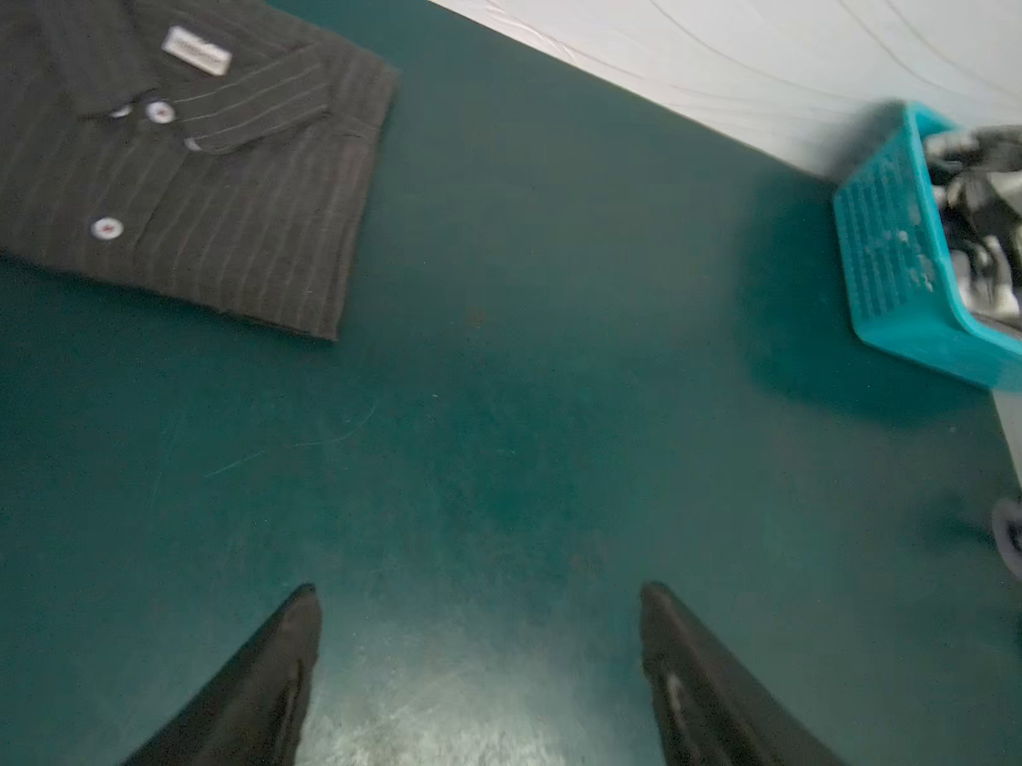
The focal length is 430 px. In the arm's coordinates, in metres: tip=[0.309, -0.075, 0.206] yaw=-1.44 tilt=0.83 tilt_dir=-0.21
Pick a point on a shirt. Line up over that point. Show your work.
Shirt: pixel (138, 173)
Going straight down, the gripper lands at: (369, 559)
Gap right in the picture ≈ -0.149 m
Gap up in the picture ≈ 0.203 m
Picture right, in the arm's axes = (cos(yaw), sin(yaw)) = (cos(-1.44), sin(-1.44)) = (0.130, -0.991)
Picture up, in the arm's axes = (-sin(yaw), cos(yaw)) = (0.991, 0.130)
Move = gap right · picture right + gap up · picture up = -0.149 · (0.130, -0.991) + 0.203 · (0.991, 0.130) = (0.182, 0.174) m
New position = tip + move = (0.309, -0.075) + (0.182, 0.174) = (0.491, 0.099) m
Distance to move = √(0.182² + 0.174²) = 0.252 m
Lined up before moving (within 0.02 m)? 0.252 ≥ 0.02, so no
